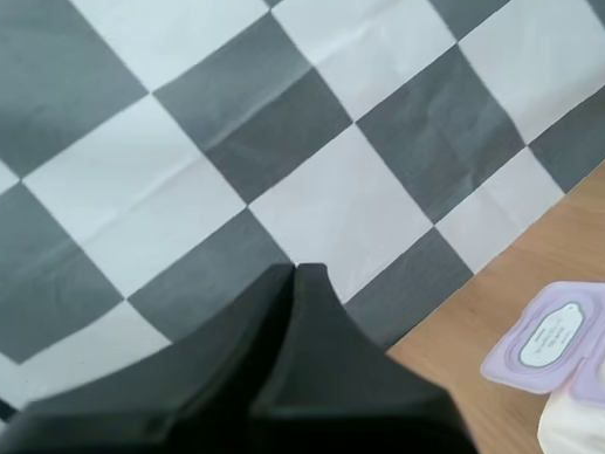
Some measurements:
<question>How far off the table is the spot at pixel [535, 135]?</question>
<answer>8.3 cm</answer>
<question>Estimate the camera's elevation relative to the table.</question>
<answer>32.4 cm</answer>
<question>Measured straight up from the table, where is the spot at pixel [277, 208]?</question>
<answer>20.8 cm</answer>
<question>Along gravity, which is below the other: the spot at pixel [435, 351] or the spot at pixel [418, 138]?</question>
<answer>The spot at pixel [435, 351]</answer>
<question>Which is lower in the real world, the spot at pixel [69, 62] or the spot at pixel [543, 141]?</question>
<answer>The spot at pixel [543, 141]</answer>
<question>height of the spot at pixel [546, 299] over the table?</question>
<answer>6.1 cm</answer>
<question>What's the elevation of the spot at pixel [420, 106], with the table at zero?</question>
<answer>19.7 cm</answer>
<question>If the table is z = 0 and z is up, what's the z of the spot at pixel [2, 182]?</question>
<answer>39.8 cm</answer>
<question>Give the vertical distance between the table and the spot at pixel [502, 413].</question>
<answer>0.0 cm</answer>
